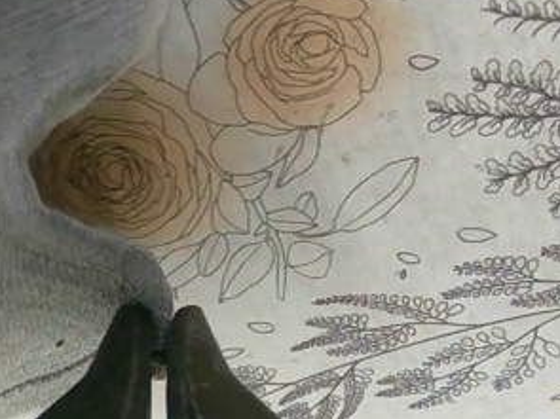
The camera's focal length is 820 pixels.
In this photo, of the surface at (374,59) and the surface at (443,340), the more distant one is the surface at (443,340).
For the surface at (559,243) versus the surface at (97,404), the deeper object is the surface at (559,243).
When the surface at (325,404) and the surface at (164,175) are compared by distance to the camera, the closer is the surface at (164,175).
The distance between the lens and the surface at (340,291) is 17.0 centimetres.
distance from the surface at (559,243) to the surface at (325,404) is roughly 6.2 centimetres
